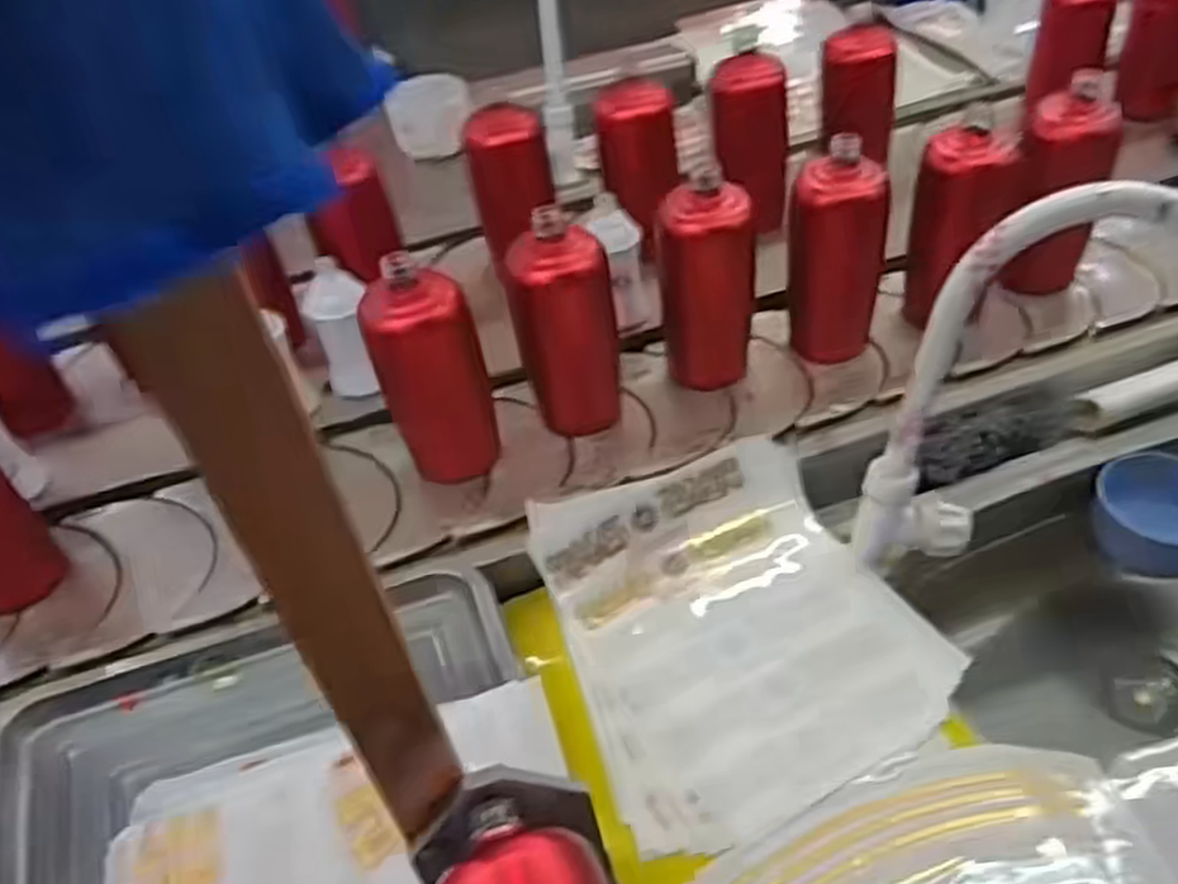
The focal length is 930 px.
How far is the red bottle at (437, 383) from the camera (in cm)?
74.0
